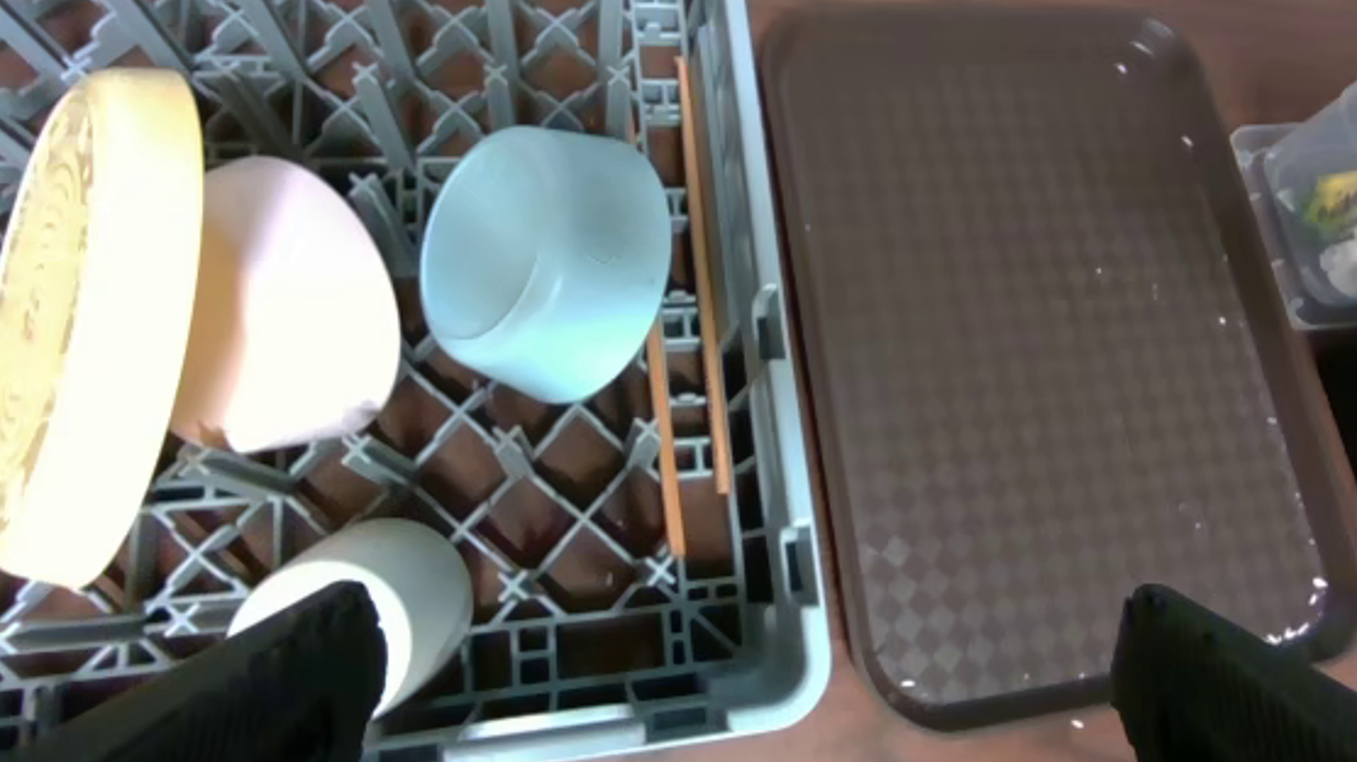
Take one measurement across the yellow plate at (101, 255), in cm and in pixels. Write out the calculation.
True size ≈ 16.3 cm
Edges: (40, 579), (135, 70)
Apparent size = √((135 − 40)² + (579 − 70)²) = 518 px
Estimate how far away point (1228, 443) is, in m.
0.453
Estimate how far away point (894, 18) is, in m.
0.486
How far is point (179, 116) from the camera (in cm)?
24.7
